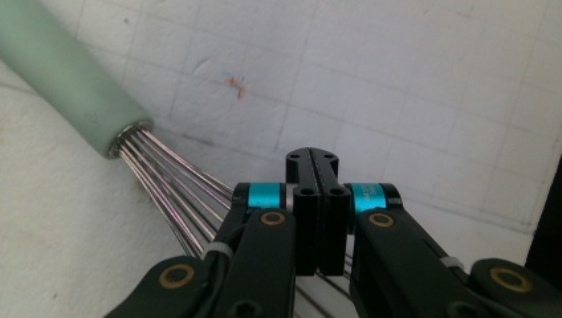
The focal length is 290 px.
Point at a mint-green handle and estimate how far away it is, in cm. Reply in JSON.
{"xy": [41, 52], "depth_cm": 11.1}
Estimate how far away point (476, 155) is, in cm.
12.6
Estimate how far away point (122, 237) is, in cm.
12.6
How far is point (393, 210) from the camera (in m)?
0.078
